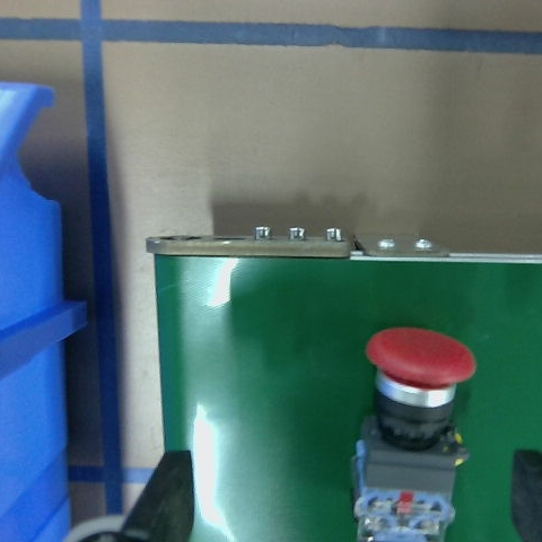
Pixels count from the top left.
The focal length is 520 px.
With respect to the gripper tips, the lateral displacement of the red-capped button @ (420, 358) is 3cm to the right.
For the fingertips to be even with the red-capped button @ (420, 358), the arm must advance 5cm.
